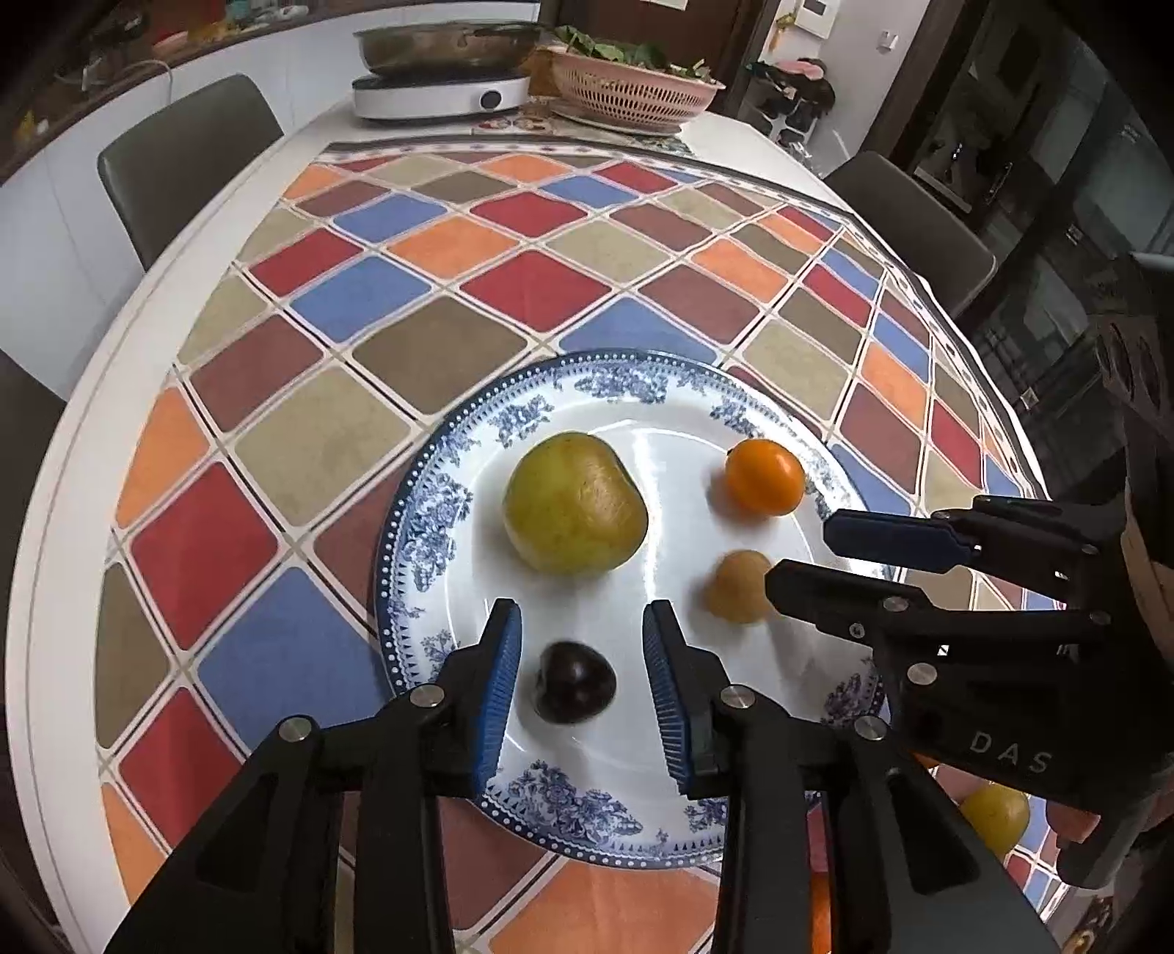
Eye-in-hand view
If a finger tracing straight across the picture must touch the small orange at (764, 475) before the green pear, does it start from the right or left? -> Right.
A guess about which side of the green pear the small orange at (764, 475) is on turned out correct. Which side was guessed, right or left? -> Right.
